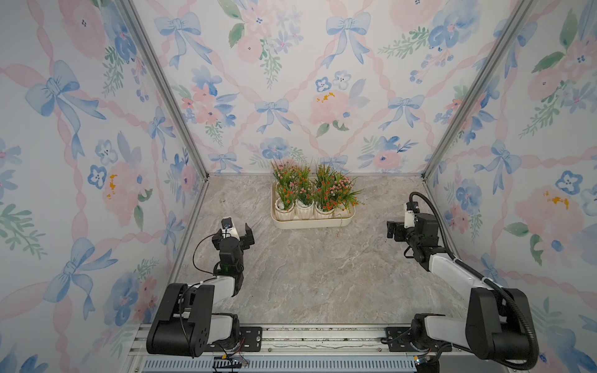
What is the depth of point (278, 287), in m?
0.869
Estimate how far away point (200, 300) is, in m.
0.461
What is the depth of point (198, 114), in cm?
100.4
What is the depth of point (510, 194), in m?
0.771
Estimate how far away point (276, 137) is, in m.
1.099
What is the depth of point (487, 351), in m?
0.420
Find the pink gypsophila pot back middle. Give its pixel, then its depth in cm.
(305, 202), 103.1 cm
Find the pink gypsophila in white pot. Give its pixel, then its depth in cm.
(284, 173), 100.1 cm
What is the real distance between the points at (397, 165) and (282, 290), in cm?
86.2
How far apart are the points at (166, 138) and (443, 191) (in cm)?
127.1
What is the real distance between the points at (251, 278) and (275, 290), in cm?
10.7
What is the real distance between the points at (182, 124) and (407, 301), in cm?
114.6
